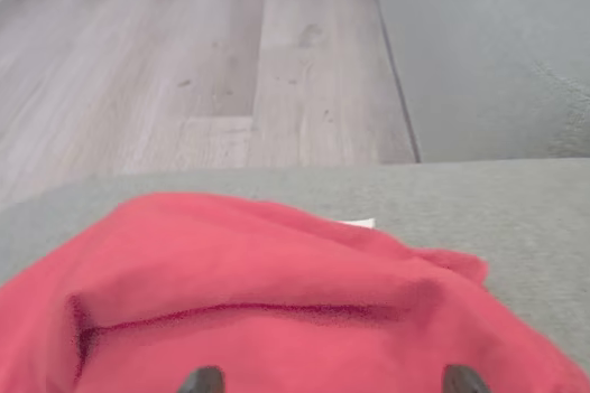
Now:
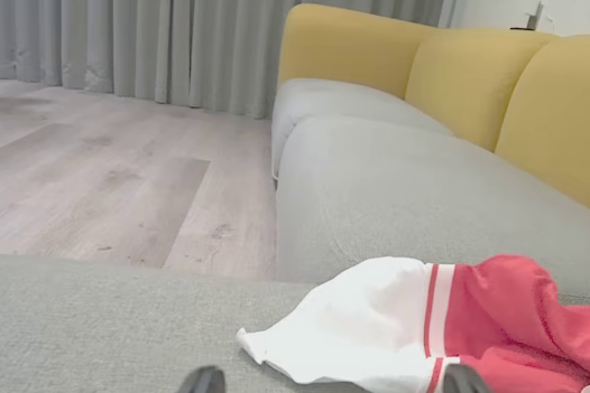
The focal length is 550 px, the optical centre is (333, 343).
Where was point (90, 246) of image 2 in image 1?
[167, 84]
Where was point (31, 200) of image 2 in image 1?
[87, 33]
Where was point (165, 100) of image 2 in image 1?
out of view
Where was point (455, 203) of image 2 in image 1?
out of view
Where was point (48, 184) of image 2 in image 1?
[99, 7]
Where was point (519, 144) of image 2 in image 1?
out of view
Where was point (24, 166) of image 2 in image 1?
out of view
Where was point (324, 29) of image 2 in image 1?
out of view
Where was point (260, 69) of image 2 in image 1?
out of view
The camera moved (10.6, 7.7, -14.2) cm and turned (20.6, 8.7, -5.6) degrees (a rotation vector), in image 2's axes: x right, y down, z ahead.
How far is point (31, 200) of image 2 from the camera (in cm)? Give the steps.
In image 1: (87, 33)
Lens distortion: too large to triangulate
Estimated depth ~ 150.3 cm
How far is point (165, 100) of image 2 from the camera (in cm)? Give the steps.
In image 1: out of view, so can't triangulate
Estimated depth ~ 328.4 cm
